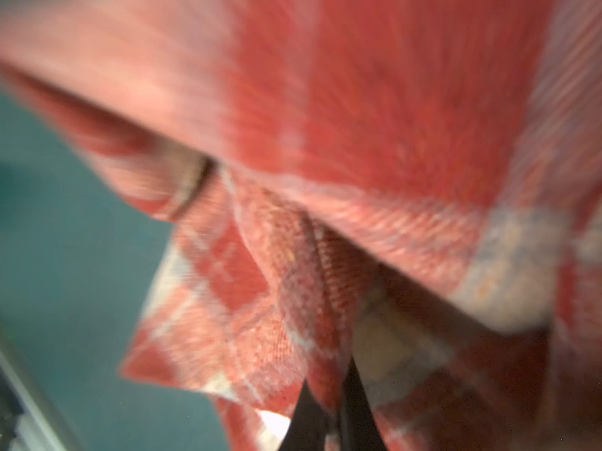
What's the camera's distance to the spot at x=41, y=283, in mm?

roughly 312 millimeters

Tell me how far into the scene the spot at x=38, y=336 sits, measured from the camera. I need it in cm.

roughly 31.0 centimeters

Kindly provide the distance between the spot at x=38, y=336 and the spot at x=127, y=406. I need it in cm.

roughly 15.4 centimeters

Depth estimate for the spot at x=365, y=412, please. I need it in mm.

roughly 63 millimeters

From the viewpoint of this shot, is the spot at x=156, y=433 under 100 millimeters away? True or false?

false

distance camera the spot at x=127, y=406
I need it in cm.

roughly 24.6 centimeters

